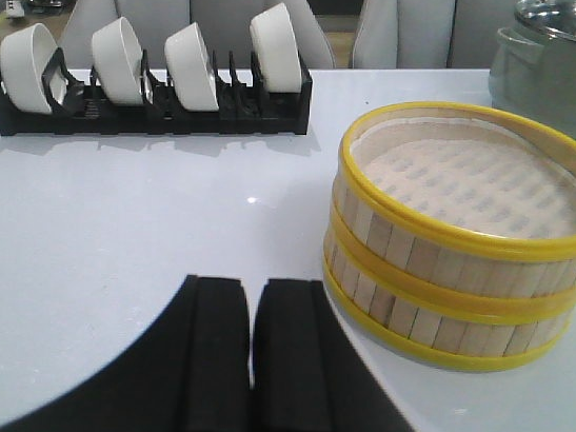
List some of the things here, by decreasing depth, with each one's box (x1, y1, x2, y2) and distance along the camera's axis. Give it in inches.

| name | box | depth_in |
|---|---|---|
| white bowl | [250, 3, 302, 93] | 25.6 |
| white bowl | [92, 17, 143, 105] | 25.4 |
| white bowl | [164, 22, 219, 112] | 25.4 |

